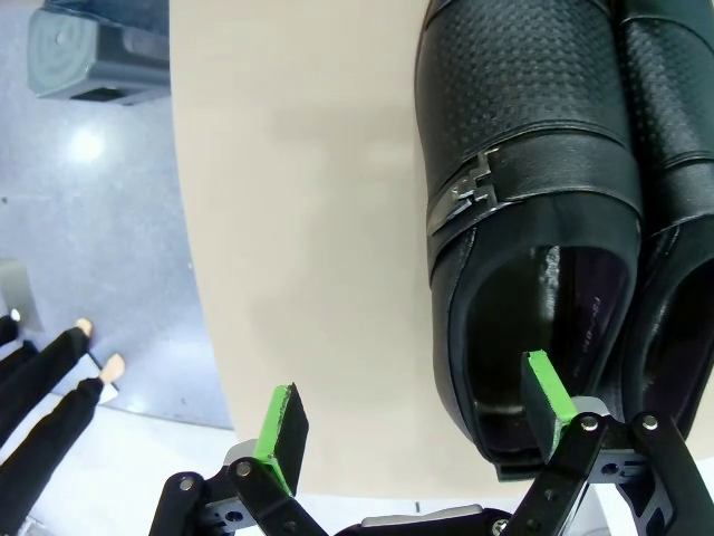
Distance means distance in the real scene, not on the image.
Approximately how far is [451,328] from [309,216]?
104 millimetres

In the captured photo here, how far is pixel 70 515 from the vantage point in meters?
1.957

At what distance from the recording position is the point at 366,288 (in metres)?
0.226

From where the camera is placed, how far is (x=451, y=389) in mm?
163

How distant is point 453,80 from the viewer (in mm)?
143

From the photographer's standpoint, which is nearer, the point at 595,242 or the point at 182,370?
the point at 595,242

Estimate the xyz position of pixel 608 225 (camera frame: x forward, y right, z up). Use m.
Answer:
(0.109, 0.075, 0.019)

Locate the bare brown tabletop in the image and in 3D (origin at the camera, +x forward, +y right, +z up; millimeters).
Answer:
[312,223], at (214, -29, 34)

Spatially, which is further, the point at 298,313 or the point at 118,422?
the point at 118,422

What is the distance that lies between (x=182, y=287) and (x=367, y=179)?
1235mm

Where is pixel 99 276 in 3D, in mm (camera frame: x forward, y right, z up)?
(1288, -1003, 43)

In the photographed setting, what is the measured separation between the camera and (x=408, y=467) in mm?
281

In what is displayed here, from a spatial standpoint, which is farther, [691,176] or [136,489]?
[136,489]

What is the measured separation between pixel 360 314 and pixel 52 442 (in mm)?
1442

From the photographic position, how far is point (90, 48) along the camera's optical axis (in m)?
0.584

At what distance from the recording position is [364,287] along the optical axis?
0.226m

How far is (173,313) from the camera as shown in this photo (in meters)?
1.317

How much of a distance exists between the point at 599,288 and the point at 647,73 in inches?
3.95
